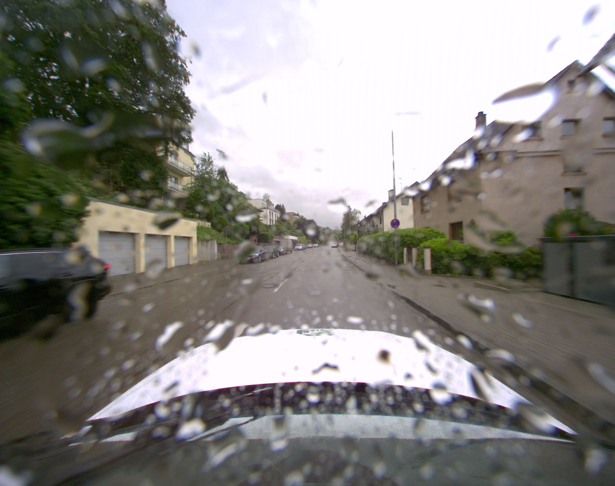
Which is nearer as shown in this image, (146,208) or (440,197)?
(440,197)

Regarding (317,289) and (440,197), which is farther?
(440,197)

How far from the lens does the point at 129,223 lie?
1260cm

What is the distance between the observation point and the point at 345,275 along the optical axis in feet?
33.8

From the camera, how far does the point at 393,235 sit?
14.8 meters

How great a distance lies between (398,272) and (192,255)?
16.4 meters

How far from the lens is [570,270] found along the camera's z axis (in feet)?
17.1

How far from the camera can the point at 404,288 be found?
23.3 feet

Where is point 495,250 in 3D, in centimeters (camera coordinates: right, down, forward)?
(877, 39, 1102)

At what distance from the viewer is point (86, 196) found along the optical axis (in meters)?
9.55

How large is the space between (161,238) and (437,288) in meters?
16.8

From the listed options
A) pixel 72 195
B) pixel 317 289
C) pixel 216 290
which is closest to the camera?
pixel 317 289

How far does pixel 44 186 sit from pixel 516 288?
1490 cm

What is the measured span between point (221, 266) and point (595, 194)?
24395 mm

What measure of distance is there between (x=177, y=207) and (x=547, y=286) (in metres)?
38.0

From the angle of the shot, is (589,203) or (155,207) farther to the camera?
(155,207)

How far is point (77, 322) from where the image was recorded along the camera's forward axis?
5.12 m

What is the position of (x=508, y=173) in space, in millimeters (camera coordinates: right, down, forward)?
(11257, -3846, 13154)

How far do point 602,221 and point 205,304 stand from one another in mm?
16575

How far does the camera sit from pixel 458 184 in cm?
1613

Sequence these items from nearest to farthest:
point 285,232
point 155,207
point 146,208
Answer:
point 146,208 < point 155,207 < point 285,232

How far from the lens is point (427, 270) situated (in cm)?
1050

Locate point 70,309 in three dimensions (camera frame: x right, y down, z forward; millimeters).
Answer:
(-5271, 1455, 5018)
